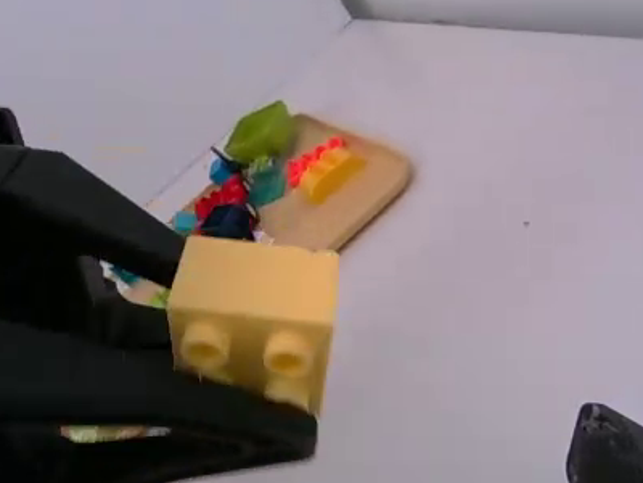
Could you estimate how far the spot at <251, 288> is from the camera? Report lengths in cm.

approximately 12.3 centimeters

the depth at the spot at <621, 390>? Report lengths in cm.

approximately 30.6 centimeters

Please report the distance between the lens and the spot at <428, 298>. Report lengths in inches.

approximately 16.4 inches

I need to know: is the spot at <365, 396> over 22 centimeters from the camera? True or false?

true

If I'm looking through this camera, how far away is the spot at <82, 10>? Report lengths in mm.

approximately 698 millimeters

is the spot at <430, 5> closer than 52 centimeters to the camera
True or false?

false

